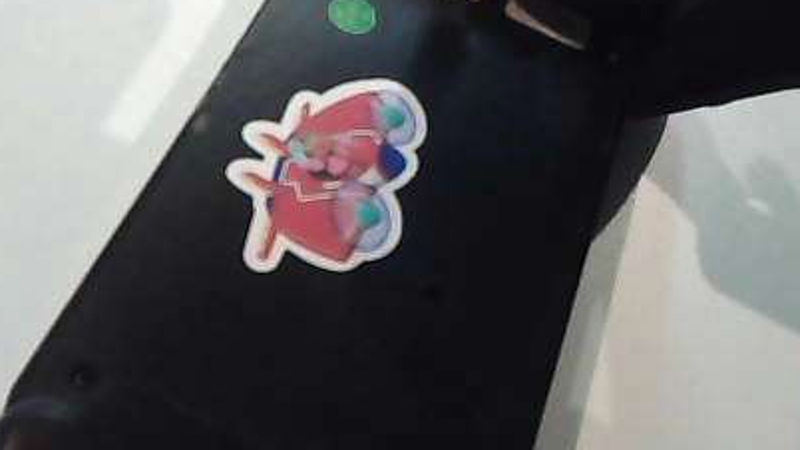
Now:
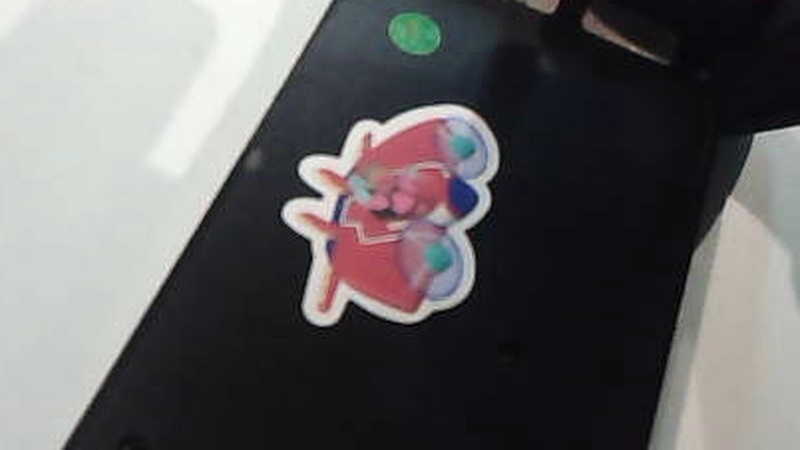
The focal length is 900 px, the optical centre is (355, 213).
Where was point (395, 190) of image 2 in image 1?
[330, 153]
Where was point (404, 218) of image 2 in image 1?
[338, 178]
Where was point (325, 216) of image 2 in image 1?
[266, 175]
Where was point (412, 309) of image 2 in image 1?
[344, 259]
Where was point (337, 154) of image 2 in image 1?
[278, 120]
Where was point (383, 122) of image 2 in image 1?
[320, 93]
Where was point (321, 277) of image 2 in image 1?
[261, 229]
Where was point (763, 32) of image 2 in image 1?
[665, 20]
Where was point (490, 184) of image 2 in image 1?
[417, 150]
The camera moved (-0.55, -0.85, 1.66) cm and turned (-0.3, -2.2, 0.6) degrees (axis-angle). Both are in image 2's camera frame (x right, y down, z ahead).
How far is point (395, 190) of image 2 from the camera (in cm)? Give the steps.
Same point in image 1: (330, 153)
Lens distortion: small
With the camera's turn undone = (330, 153) rotated by (0.3, 2.2, -0.6) degrees = (364, 148)
Disparity in y = 148 - 190 = -42 px
Pixels from centre = 148 - 213 = -65 px
Depth = (focal length * move down - pixels from centre * move ahead) / disparity = (900 * (-0.85) - (-65) * 1.66) / (-42) = (-765 - (-107.9)) / (-42) = -657.1 / (-42) = 15.6 cm
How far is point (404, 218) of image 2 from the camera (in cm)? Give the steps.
Same point in image 1: (338, 178)
Lens distortion: small
With the camera's turn undone = (338, 178) rotated by (0.3, 2.2, -0.6) degrees = (372, 173)
Disparity in y = 173 - 218 = -45 px
Pixels from centre = 173 - 213 = -40 px
Depth = (focal length * move down - pixels from centre * move ahead) / disparity = (900 * (-0.85) - (-40) * 1.66) / (-45) = (-765 - (-66.4)) / (-45) = -698.6 / (-45) = 15.5 cm
